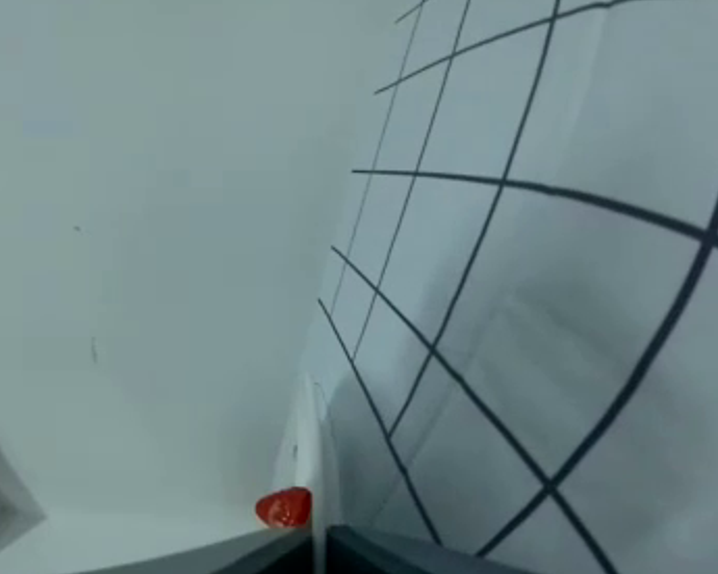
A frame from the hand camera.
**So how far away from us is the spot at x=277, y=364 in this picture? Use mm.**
400 millimetres

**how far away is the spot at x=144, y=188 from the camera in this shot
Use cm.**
27.7 centimetres

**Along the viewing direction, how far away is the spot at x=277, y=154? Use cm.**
30.4 centimetres

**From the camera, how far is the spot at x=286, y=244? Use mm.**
342 millimetres

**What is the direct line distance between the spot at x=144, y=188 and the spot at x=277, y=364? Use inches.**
10.4 inches

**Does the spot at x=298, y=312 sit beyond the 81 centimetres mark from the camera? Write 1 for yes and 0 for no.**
0

